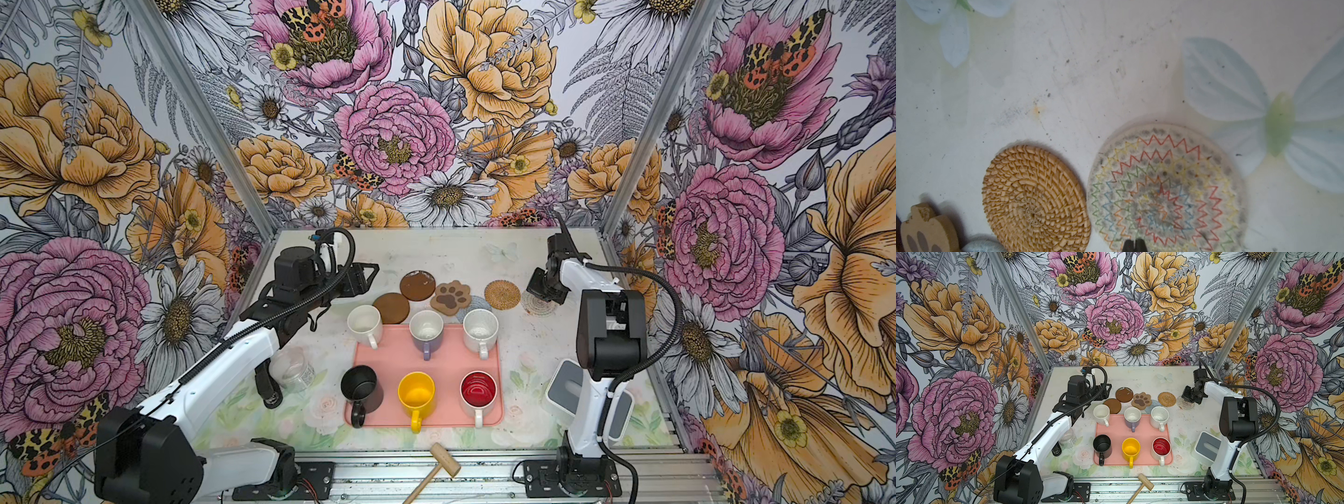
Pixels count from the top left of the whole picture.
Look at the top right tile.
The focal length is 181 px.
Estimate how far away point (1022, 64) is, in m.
0.140
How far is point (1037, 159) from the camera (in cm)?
14.7
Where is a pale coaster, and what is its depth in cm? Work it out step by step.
Pixel: (1165, 199)
Opposite edges: (1095, 158), (1242, 240)
Span in the image = √((1242 − 1095)² + (240 − 158)²) = 168 px
Physical span ≈ 11.3 cm
Depth = focal length × physical span / span in the image = 181 × 11.3 / 168 = 12.2 cm
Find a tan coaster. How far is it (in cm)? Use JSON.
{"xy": [1035, 208], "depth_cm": 15.6}
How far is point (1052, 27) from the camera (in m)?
0.128
